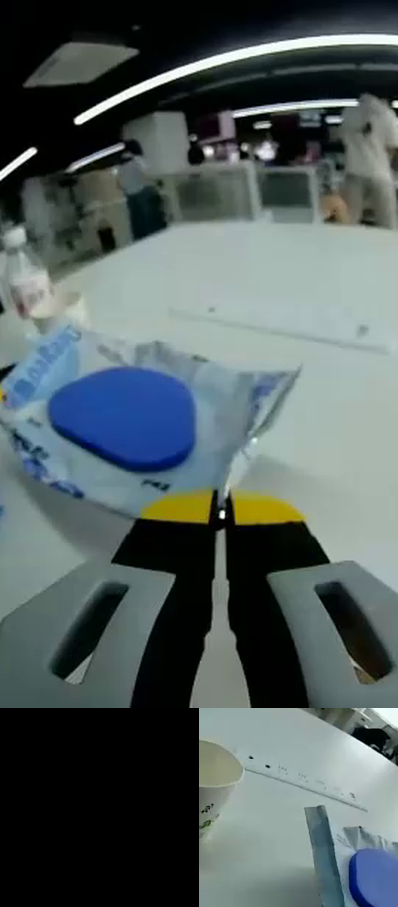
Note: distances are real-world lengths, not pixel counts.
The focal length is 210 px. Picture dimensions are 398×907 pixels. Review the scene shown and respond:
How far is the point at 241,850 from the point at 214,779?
0.077m

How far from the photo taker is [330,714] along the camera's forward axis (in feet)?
11.043

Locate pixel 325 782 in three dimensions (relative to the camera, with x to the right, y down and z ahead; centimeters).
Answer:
(5.2, -5.0, 41.5)

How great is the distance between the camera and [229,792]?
15.8 cm

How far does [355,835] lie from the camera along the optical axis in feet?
0.660

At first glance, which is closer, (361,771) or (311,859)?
(311,859)

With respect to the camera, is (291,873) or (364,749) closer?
(291,873)

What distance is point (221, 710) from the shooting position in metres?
0.438

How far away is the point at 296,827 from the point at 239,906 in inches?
5.39

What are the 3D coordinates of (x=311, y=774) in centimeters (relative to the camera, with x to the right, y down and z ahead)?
(2.5, -6.7, 41.3)

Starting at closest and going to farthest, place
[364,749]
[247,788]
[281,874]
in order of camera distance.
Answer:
[281,874], [247,788], [364,749]

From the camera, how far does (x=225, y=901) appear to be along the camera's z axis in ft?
0.522

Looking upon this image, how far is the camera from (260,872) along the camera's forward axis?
19.9 cm

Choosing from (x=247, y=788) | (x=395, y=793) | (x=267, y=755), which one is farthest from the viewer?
(x=395, y=793)

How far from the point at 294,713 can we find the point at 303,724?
95 millimetres

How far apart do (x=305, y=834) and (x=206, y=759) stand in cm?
16.0

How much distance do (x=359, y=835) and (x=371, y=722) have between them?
11.150 feet

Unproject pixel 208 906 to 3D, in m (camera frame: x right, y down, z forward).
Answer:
(-0.078, 0.078, 0.148)

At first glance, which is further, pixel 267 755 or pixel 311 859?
pixel 267 755

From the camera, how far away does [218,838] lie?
20.2cm

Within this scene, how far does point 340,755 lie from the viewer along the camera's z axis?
0.606 meters

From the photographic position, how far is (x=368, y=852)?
18.8 centimetres

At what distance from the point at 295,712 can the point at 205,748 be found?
0.648 metres
